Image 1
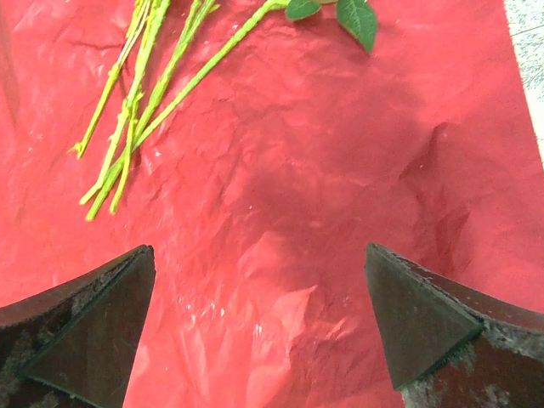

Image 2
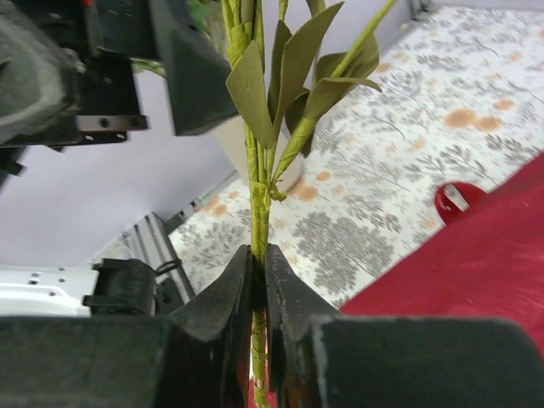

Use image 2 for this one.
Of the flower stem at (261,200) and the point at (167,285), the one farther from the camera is the point at (167,285).
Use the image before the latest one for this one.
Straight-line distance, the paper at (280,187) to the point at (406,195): 9 cm.
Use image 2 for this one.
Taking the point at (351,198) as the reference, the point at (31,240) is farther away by 15 cm.
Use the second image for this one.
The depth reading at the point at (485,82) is 55 cm.
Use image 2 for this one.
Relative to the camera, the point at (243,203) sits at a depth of 64 cm.
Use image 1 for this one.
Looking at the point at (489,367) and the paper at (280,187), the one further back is the paper at (280,187).
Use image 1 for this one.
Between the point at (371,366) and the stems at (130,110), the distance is 25 cm.
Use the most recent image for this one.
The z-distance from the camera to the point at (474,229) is 41 cm.
